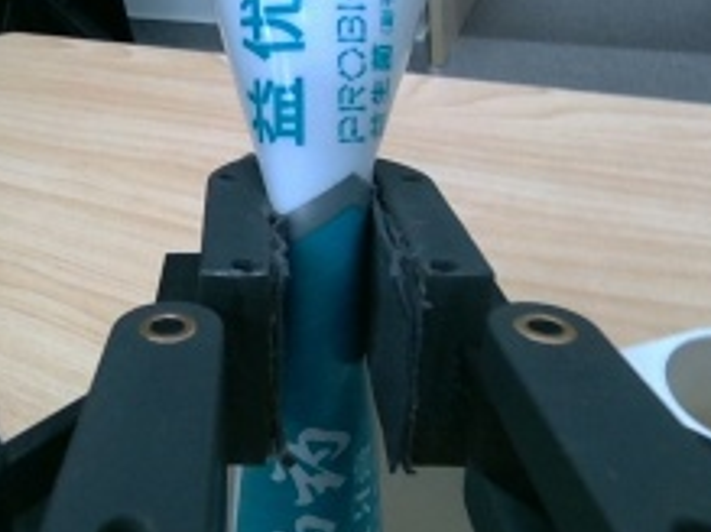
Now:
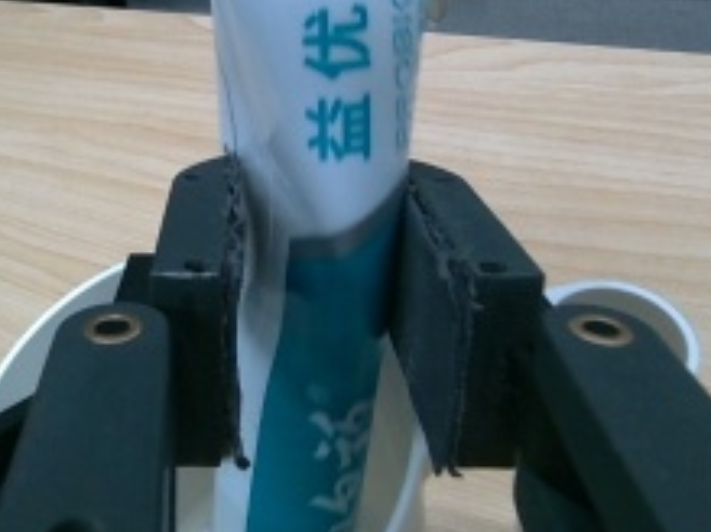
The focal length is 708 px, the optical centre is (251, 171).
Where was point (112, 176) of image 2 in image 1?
[145, 214]
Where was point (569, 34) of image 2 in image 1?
[572, 84]
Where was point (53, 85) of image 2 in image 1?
[82, 120]
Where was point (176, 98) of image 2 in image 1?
[209, 137]
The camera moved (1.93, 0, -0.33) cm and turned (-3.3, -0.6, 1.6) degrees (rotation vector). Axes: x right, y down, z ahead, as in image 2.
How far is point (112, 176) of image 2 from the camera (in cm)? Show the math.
In image 1: (145, 214)
Lens distortion: small
Without the rotation = (145, 214) rotated by (3.3, 0.6, -1.6) degrees = (153, 176)
Disparity in x = 153 − 112 = 41 px
Pixels from centre = 153 − 251 = -98 px
Depth = (focal length × move right − pixels from centre × move ahead) ÷ disparity = (708 × 1.93 − (-98) × (-0.33)) ÷ 41 = (1366.44 − 32.34) ÷ 41 = 1334.1 ÷ 41 = 32.5 cm
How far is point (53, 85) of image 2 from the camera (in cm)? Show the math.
In image 1: (82, 120)
Lens distortion: small
Without the rotation = (82, 120) rotated by (3.3, 0.6, -1.6) degrees = (87, 84)
Disparity in x = 87 − 53 = 34 px
Pixels from centre = 87 − 251 = -164 px
Depth = (focal length × move right − pixels from centre × move ahead) ÷ disparity = (708 × 1.93 − (-164) × (-0.33)) ÷ 34 = (1366.44 − 54.12) ÷ 34 = 1312.32 ÷ 34 = 38.6 cm
